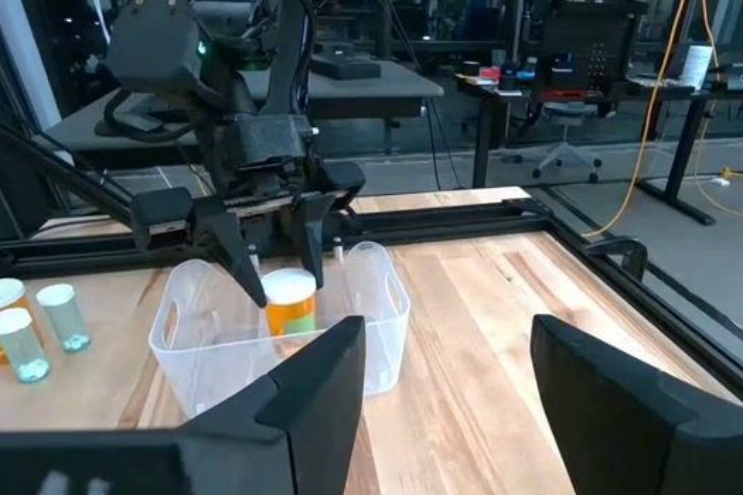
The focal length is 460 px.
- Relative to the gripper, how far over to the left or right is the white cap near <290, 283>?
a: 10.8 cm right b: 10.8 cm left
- b: 10.8 cm left
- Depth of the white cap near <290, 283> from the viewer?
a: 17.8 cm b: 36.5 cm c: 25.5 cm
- b: 36.5 cm
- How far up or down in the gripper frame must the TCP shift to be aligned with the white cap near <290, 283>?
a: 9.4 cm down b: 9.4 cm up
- a: 9.4 cm down
